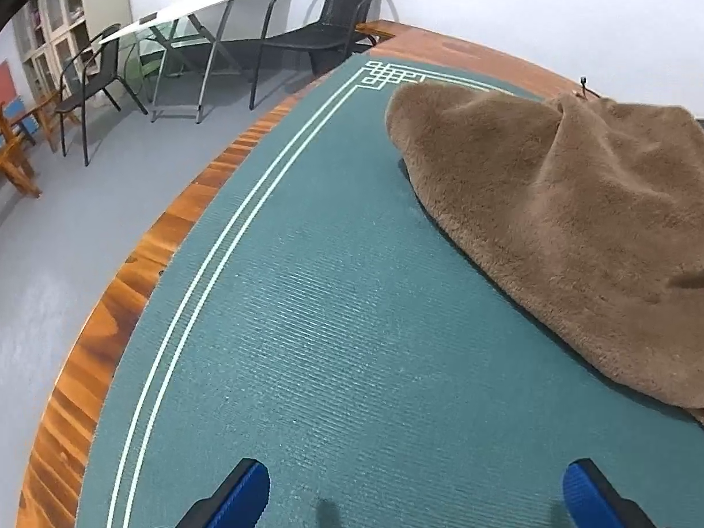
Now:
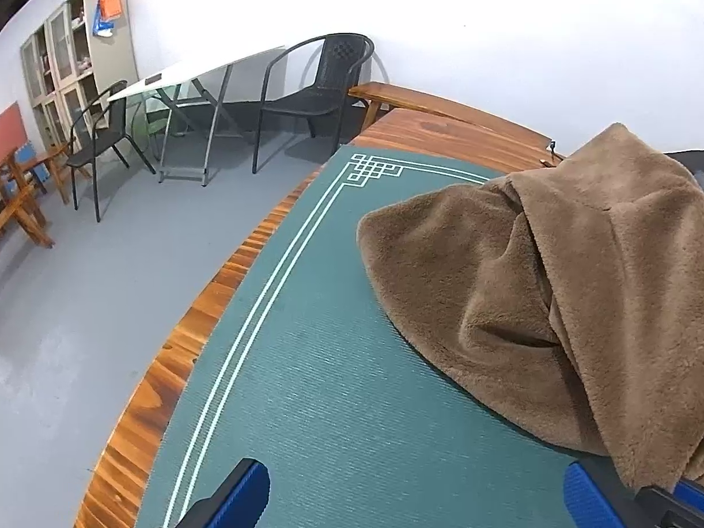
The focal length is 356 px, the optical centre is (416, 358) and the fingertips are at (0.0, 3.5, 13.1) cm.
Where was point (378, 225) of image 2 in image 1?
[420, 94]
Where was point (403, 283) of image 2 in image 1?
[456, 158]
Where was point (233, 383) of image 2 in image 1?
[207, 297]
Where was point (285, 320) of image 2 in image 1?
[281, 217]
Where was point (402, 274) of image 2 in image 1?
[455, 149]
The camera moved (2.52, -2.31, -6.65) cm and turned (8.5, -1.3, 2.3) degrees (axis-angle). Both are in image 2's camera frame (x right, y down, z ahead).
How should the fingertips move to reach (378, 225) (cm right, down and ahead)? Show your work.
Match in image 1: (420, 94)
Lens distortion: too large to triangulate
Depth by eye ≈ 27.3 cm
Right of the camera ≈ -3.1 cm
Down from the camera ≈ -10.7 cm
From the fingertips = (right, down, depth) − fingertips = (-3.1, -10.7, 27.3) − (0.0, 3.5, 13.1) = (-3.1, -14.2, 14.2) cm
Is that point where the fingertips would close? no
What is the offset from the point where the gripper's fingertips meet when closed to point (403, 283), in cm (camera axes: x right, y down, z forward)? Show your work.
Match in image 1: (456, 158)
Lens distortion: too large to triangulate
Depth by eye ≈ 27.6 cm
Right of the camera = (x − centre x) × depth / focal length = (403 − 416) × 27.6 / 356 = -1.0 cm
Down from the camera = (y − centre y) × depth / focal length = (283 − 358) × 27.6 / 356 = -5.8 cm
From the fingertips = (right, down, depth) − fingertips = (-1.0, -5.8, 27.6) − (0.0, 3.5, 13.1) = (-1.0, -9.3, 14.5) cm
Is that point where the fingertips would close? no
